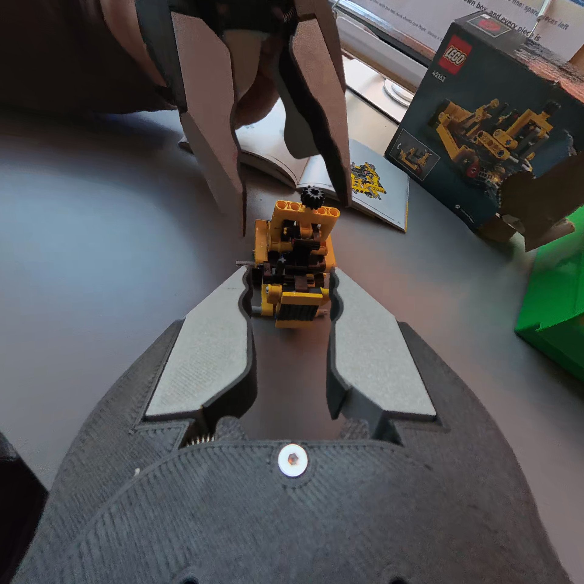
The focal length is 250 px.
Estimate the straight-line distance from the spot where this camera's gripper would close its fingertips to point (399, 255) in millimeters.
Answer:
130

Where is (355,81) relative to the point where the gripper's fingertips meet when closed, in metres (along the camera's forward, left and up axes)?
(0.223, -0.098, 0.309)

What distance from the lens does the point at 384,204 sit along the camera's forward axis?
25.1 centimetres

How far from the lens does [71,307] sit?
15.0 centimetres

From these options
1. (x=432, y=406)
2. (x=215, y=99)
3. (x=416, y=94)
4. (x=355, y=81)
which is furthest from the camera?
(x=355, y=81)

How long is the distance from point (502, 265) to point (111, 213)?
0.37 m

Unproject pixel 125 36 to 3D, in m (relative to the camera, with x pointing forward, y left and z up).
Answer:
(0.158, 0.108, 0.165)

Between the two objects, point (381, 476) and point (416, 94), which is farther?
point (416, 94)

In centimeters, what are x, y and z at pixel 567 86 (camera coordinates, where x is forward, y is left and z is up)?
(17.2, -19.4, 14.4)

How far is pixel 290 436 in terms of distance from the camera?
14.4 centimetres

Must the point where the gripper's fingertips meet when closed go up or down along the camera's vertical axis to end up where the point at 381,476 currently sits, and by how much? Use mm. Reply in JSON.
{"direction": "down", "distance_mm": 50}

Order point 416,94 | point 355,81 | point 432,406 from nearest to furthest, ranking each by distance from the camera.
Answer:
1. point 432,406
2. point 416,94
3. point 355,81

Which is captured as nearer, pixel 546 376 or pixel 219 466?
pixel 219 466

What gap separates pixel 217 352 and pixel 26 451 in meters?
0.12

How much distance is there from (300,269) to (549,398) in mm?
227

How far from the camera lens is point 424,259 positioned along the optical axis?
23.6 centimetres

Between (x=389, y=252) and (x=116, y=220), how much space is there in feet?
0.75

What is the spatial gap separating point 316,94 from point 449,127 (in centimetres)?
17.2

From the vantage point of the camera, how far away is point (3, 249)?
15.6 centimetres

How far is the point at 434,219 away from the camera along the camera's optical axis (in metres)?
0.27

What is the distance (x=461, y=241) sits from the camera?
261 millimetres

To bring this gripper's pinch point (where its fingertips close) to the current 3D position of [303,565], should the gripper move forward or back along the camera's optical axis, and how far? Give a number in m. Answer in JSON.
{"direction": "back", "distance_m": 0.115}

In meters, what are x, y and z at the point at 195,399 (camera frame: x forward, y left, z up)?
(0.065, 0.026, -0.029)

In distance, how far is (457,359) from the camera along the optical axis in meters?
0.19

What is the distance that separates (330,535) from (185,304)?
15.2 cm

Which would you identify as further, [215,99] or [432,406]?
[215,99]

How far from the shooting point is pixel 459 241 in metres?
0.26
